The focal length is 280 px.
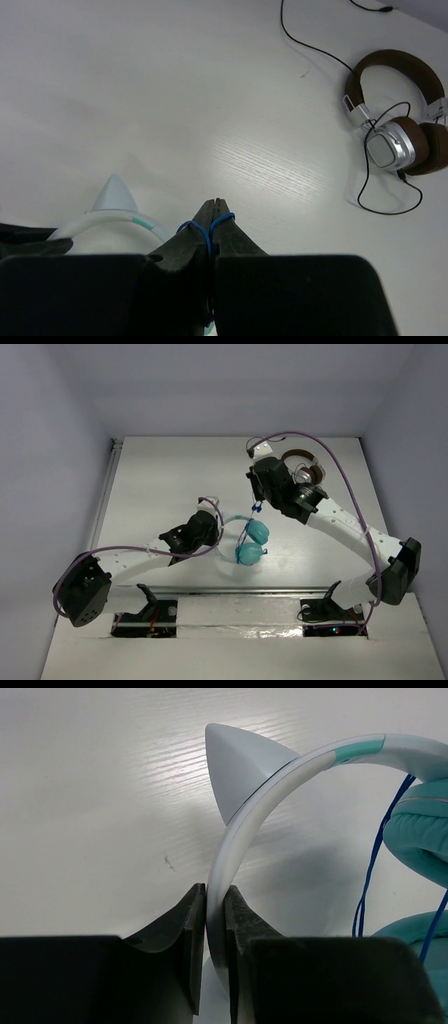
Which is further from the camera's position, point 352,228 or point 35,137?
point 352,228

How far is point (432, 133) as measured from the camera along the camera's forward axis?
37.7 cm

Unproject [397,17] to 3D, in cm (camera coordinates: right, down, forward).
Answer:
(30.2, -26.7, 48.0)

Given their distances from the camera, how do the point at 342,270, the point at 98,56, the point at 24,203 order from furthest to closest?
1. the point at 98,56
2. the point at 24,203
3. the point at 342,270

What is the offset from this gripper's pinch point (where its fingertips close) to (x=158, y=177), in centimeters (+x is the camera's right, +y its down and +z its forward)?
(-8.8, -1.0, 23.9)

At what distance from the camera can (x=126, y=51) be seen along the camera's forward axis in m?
0.410

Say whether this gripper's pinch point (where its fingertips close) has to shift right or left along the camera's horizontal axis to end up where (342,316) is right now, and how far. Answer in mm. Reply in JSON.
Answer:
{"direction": "right", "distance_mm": 18}

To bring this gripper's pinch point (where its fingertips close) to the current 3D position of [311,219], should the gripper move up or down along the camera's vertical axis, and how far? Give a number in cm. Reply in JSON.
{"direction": "down", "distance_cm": 5.3}

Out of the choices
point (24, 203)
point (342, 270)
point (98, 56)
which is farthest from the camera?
point (98, 56)

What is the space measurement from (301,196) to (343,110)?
15.9 centimetres

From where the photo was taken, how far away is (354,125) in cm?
43.9

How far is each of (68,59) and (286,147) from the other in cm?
34.5

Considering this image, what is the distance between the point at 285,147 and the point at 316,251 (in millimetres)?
158

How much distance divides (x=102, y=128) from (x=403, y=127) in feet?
1.369

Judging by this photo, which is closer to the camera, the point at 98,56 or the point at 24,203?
the point at 24,203

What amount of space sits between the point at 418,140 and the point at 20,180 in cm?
53.5

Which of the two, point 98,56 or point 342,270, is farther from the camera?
point 98,56

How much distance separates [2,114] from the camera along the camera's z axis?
373 millimetres

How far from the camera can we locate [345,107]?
0.442 meters

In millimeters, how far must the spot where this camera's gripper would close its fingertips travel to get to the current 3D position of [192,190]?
246

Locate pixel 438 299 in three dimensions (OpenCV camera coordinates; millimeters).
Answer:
(320, 194, 411)

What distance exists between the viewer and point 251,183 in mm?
404

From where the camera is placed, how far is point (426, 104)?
451 millimetres

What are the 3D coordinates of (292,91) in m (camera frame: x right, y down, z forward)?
(0.105, -0.124, 0.434)

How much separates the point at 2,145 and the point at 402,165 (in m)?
0.548

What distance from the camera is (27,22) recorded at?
397 mm

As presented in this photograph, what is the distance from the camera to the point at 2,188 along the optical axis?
0.360m
